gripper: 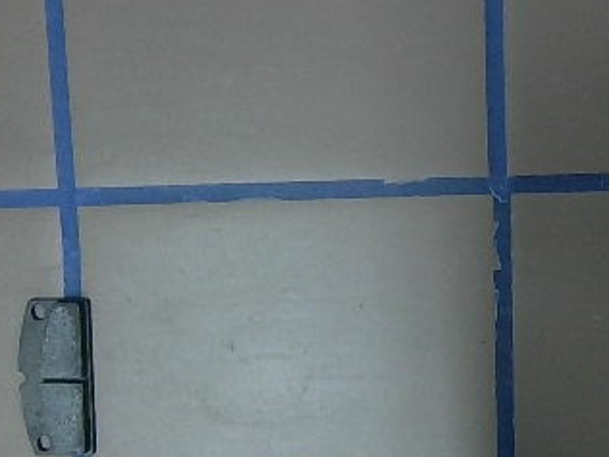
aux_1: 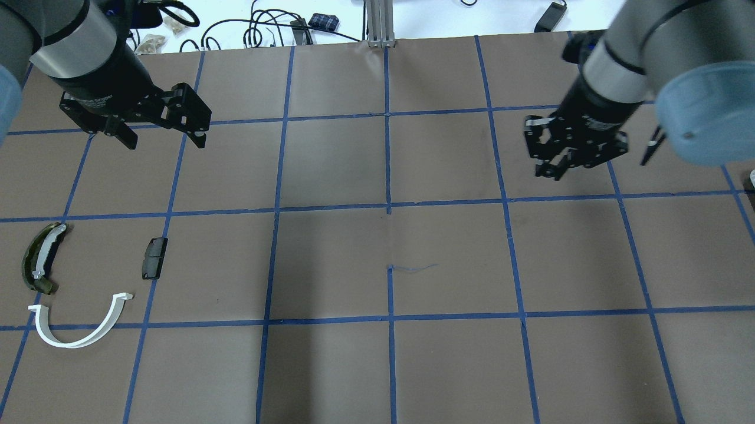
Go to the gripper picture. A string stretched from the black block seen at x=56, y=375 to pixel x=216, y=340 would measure 4 inches.
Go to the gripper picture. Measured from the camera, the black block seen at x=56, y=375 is 20 inches away.
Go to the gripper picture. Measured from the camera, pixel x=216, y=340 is 20 inches away.
